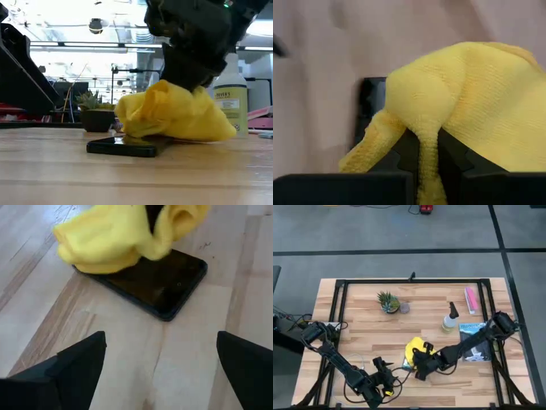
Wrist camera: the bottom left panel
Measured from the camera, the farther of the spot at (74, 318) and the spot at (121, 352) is the spot at (74, 318).
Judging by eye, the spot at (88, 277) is 23.7 cm from the camera.
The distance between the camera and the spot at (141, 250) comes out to 16.7 cm.
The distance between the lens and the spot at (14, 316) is 23.3 cm.
